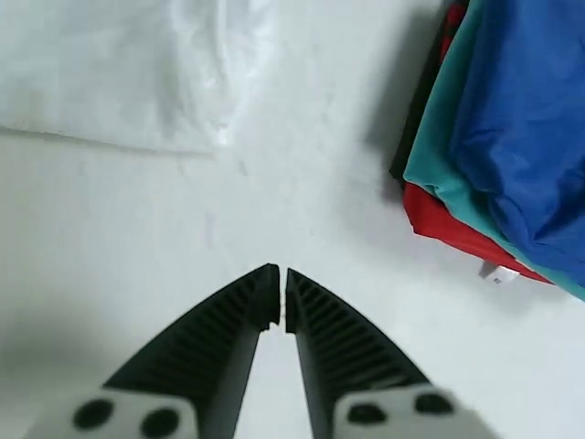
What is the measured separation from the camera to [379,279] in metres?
0.276

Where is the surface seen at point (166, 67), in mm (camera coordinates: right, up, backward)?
(-83, 95, -256)

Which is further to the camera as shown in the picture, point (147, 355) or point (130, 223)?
point (130, 223)

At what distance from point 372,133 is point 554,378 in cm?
21.5

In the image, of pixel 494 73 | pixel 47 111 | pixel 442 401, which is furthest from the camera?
pixel 47 111

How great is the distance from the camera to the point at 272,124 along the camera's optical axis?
0.866ft

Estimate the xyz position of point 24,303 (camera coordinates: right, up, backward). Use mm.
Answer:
(-169, -51, -253)

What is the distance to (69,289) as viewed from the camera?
25.6cm

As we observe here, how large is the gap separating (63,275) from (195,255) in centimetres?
8.0

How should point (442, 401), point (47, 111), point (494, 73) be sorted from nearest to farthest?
point (442, 401), point (494, 73), point (47, 111)

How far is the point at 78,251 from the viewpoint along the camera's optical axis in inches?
10.04

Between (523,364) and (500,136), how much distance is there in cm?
17.5

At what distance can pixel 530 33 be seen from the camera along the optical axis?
8.25 inches

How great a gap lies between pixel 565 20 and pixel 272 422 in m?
0.289

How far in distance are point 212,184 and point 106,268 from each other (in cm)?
8.4

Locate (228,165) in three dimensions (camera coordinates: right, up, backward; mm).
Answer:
(-46, 34, -262)

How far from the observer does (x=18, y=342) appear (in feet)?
0.831

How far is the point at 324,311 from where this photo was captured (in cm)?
11.1

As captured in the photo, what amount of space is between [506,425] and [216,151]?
0.273 m

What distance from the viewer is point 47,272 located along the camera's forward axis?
0.254 metres

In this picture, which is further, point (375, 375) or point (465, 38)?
point (465, 38)

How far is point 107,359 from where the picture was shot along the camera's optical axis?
26.0 cm
